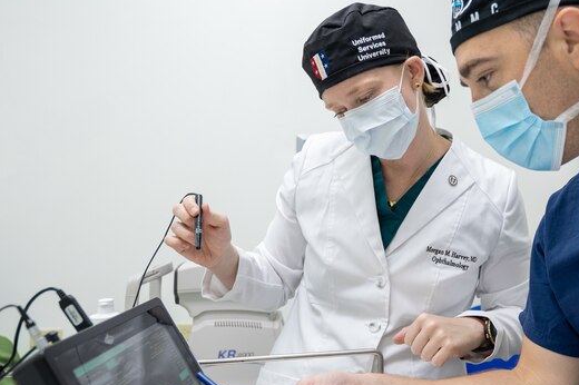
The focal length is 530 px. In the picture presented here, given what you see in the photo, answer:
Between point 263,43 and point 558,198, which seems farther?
point 263,43

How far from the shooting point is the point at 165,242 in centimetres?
123

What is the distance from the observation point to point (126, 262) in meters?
2.36

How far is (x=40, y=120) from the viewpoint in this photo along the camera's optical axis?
237 centimetres

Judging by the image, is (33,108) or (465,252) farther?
(33,108)

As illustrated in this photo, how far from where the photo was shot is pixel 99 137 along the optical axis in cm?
237

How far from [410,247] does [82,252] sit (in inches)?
63.0

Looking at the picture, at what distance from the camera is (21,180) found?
2364 mm

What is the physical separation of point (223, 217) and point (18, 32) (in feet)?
5.44

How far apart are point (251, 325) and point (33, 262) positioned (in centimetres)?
107

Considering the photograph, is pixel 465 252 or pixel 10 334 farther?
pixel 10 334

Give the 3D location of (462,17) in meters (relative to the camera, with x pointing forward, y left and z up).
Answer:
(0.84, -0.28, 0.28)

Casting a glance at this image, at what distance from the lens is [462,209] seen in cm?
127

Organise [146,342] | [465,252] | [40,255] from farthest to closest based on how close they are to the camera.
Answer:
[40,255] > [465,252] > [146,342]

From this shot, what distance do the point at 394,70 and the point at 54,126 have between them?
1664 mm

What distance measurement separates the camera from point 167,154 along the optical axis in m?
2.38

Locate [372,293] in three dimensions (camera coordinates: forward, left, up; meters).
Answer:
(1.26, -0.20, -0.24)

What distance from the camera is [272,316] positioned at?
189 cm

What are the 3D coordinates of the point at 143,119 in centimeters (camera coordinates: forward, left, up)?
(238, 62, 31)

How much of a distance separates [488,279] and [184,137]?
1.52m

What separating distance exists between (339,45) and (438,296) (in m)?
0.63

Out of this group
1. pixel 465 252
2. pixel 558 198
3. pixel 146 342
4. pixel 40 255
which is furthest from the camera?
pixel 40 255

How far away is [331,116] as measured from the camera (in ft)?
7.80
